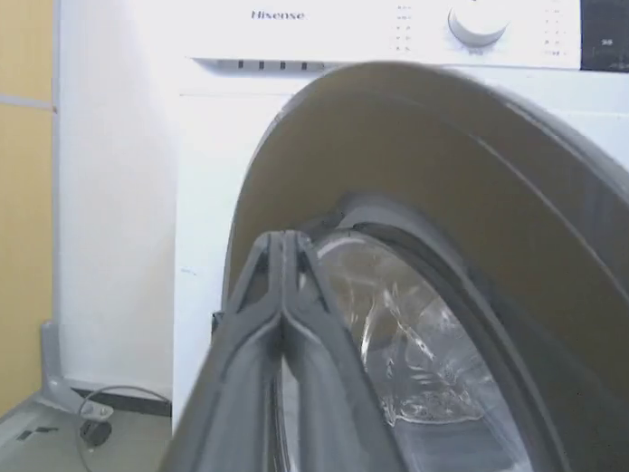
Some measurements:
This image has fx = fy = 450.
Which sits closer to the camera, point (163, 224) or point (541, 82), in this frame?
=> point (541, 82)
What distance separates point (28, 290) from point (5, 326), in cm? Leave out the unit.
=> 9.4
Tell me how far into the scene point (132, 385) sits, measured from the camera. Measure in cm. Leave out the unit.
=> 113.6
How far does point (541, 82) sit from point (163, 224), in cm? Leave out the unit.
=> 84.5
Compute the norm of the vector from point (81, 81) to point (132, 385). Measure in cm. Leave out the unit.
=> 77.3
What's the distance from my viewpoint to point (116, 426), in cm? Leave out the unit.
=> 108.3
